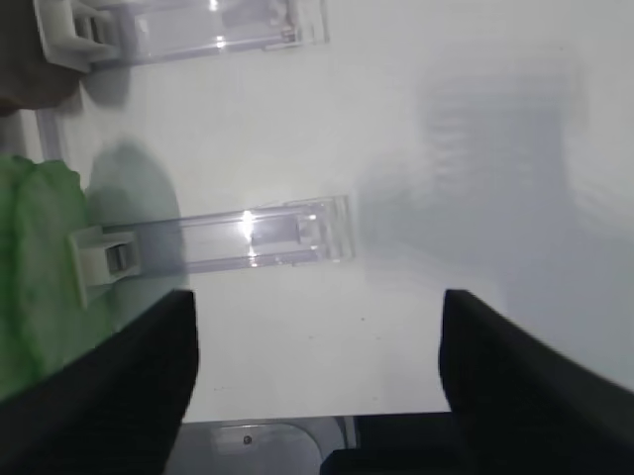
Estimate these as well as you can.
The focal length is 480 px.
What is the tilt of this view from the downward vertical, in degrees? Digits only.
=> 11
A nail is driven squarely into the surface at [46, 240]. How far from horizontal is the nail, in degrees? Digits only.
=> 5
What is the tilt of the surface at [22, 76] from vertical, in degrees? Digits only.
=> 2
